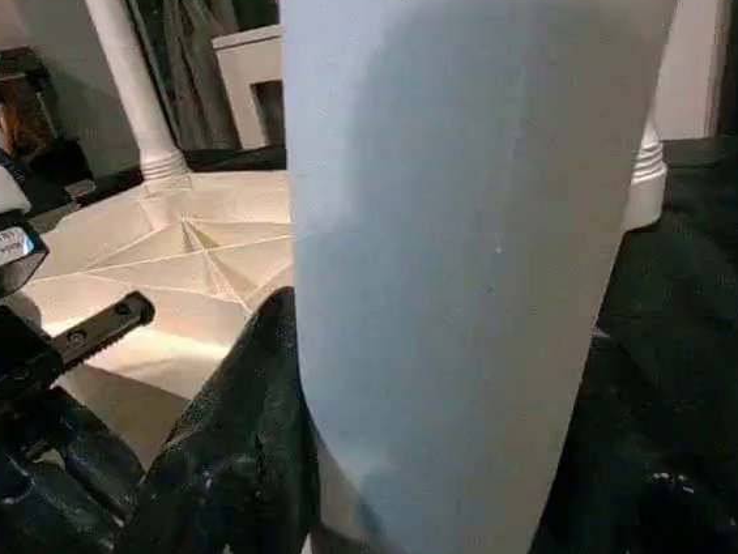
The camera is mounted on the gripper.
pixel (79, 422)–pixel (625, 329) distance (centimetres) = 27
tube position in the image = (472, 247)
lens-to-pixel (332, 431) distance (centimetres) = 7
